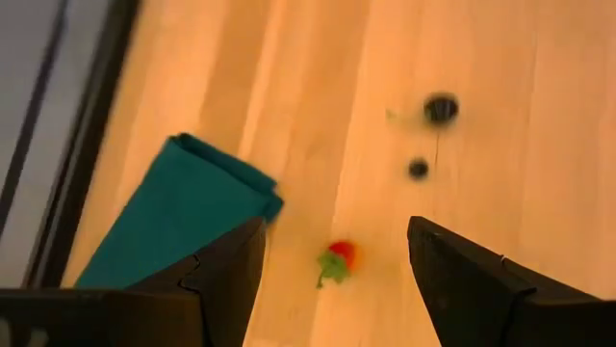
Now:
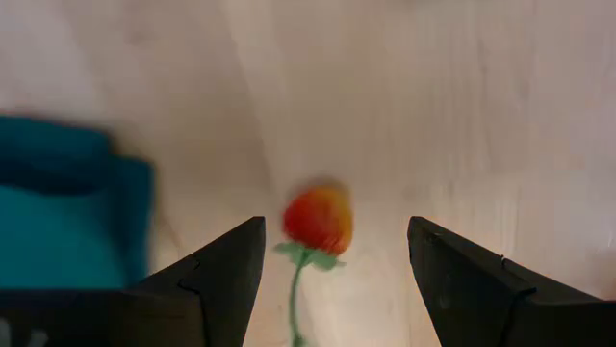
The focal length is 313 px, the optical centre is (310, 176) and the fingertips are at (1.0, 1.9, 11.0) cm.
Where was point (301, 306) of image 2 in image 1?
[319, 309]
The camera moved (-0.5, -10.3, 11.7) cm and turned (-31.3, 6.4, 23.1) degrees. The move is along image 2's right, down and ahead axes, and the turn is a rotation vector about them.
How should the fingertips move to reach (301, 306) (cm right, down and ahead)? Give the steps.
In image 1: (319, 309)
Lens distortion: small
Corrected for the turn = (319, 309) rotated by (31.3, -6.4, -23.1) degrees = (299, 128)
Shift in y = 128 - 306 = -178 px
Pixels from centre = 128 - 176 = -48 px
Depth = (focal length * move down - pixels from centre * move ahead) / shift = (313 * (-10.3) - (-48) * 11.7) / (-178) = (-3223.9 - (-561.6)) / (-178) = -2662.3 / (-178) = 15.0 cm
Right of the camera = (x - centre x) * depth / focal length = (301 - 310) * 15.0 / 313 = -0.4 cm
Down from the camera = (y - centre y) * depth / focal length = (306 - 176) * 15.0 / 313 = 6.2 cm
Offset = (right, down, depth) - fingertips = (-0.4, 6.2, 15.0) - (1.0, 1.9, 11.0) = (-1.4, 4.3, 4.0) cm
Between the fingers? no
